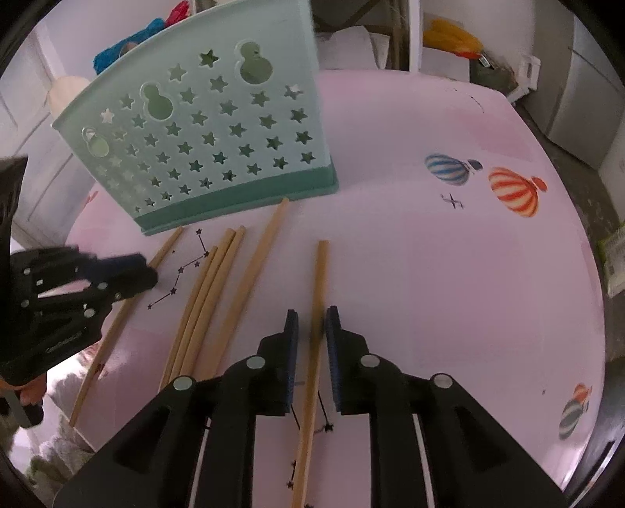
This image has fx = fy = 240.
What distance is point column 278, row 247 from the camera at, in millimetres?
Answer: 160 millimetres
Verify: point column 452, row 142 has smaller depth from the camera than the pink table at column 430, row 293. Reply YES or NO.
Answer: NO
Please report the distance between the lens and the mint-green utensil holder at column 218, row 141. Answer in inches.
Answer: 5.1 inches
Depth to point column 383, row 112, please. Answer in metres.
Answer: 0.230 metres
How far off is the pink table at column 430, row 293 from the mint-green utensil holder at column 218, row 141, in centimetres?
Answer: 15.9 centimetres
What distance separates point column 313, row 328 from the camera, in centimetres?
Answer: 12.9 centimetres
